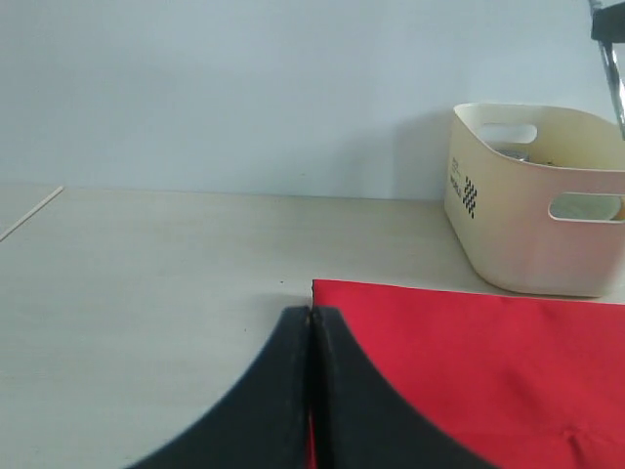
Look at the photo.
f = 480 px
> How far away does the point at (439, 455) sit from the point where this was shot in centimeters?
6.1 cm, roughly.
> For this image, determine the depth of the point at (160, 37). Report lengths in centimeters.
The depth is 61.7 cm.
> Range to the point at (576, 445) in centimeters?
I'd say 32.2 cm.
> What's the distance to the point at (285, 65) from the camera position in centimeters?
Its depth is about 62.4 cm.
